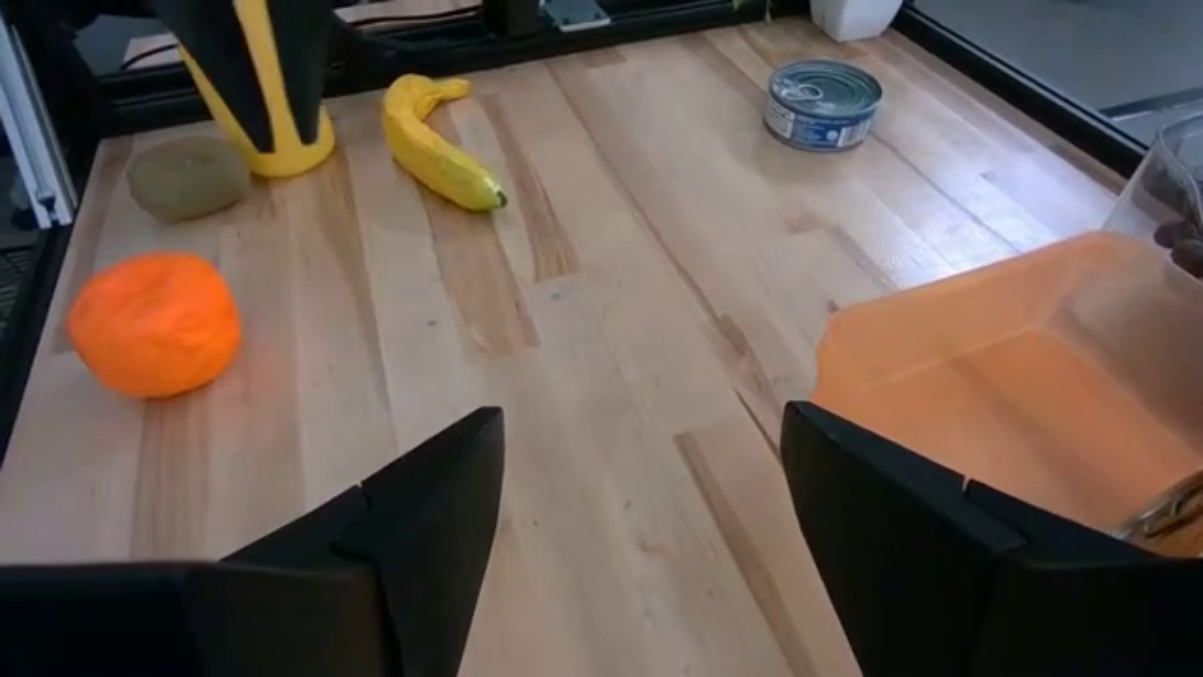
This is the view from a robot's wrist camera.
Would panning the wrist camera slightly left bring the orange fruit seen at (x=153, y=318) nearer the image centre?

Yes.

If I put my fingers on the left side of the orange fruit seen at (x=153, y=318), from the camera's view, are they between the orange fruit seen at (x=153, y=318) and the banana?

No.

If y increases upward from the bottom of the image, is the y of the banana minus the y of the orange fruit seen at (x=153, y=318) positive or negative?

Positive.

